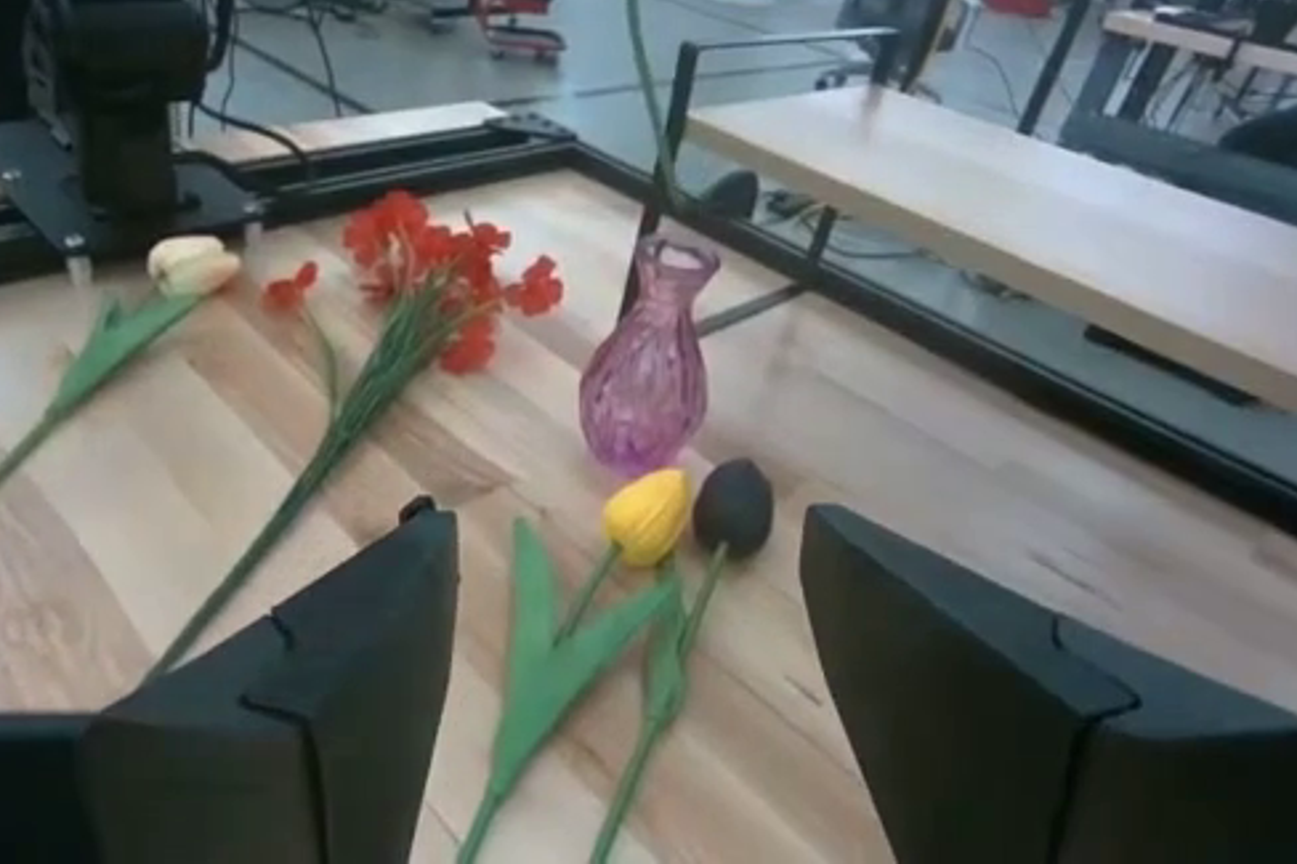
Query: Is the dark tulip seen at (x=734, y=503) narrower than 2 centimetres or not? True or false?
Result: false
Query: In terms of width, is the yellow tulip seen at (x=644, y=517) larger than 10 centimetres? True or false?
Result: false
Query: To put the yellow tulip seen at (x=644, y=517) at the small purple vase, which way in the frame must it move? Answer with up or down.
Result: up
